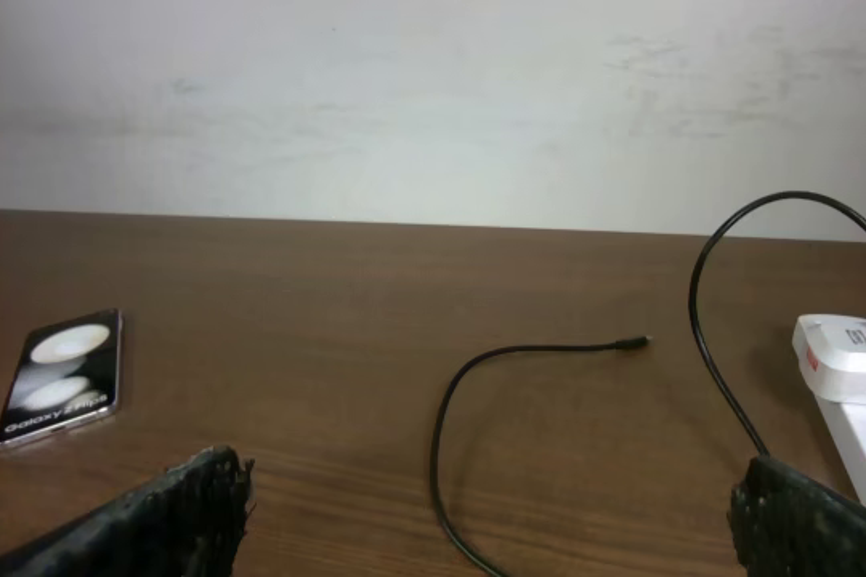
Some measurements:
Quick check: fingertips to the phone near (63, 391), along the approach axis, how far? 0.246 meters
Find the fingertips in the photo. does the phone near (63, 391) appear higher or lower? higher
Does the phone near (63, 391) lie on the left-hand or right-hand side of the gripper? left
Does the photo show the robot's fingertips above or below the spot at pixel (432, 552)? above
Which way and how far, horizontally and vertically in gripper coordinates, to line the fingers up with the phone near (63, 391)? 0.328 meters to the left, then 0.162 meters down
